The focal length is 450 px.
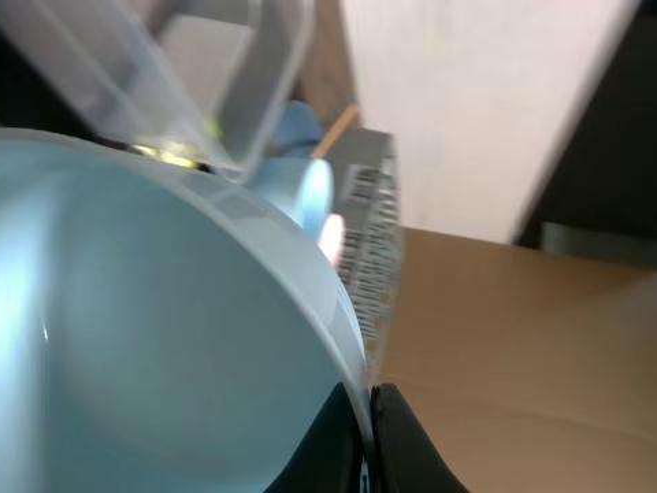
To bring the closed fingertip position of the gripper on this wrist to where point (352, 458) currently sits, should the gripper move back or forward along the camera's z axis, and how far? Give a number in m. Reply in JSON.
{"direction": "back", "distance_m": 0.030}

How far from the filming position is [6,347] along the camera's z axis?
11.8 centimetres

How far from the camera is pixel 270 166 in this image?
14.24 inches

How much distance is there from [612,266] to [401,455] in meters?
1.272

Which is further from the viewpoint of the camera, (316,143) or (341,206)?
(341,206)

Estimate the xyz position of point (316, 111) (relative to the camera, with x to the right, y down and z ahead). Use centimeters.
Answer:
(-1.5, -18.2, 60.4)

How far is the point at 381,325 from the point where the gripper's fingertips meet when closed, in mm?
926

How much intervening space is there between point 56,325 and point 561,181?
95.6 cm

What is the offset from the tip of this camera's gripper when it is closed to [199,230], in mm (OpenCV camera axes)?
(-37, -38, 13)

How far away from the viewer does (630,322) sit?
3.432ft

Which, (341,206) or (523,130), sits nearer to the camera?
(341,206)

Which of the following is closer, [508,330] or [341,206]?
[341,206]

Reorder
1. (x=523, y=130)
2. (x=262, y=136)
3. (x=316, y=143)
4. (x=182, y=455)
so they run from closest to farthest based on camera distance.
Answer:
(x=182, y=455), (x=262, y=136), (x=316, y=143), (x=523, y=130)

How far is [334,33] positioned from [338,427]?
0.631m

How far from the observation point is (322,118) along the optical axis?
0.629 metres

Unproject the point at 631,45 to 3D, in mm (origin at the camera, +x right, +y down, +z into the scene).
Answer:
(416, -276, 576)

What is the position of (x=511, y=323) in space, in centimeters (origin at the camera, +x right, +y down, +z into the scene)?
(46.6, 19.7, 109.9)

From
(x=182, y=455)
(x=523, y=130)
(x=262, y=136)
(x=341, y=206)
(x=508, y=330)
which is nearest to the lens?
(x=182, y=455)

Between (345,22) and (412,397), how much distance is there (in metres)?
0.845

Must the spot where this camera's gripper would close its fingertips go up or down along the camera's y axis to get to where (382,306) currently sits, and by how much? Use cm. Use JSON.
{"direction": "down", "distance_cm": 10.0}

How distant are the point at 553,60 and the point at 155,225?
678mm

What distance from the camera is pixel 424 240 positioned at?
122.1 cm

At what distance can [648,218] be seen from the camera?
953 mm

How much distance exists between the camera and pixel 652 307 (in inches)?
41.27

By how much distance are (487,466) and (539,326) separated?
0.358 meters

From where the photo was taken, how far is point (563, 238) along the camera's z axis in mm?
1137

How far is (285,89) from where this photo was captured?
257 mm
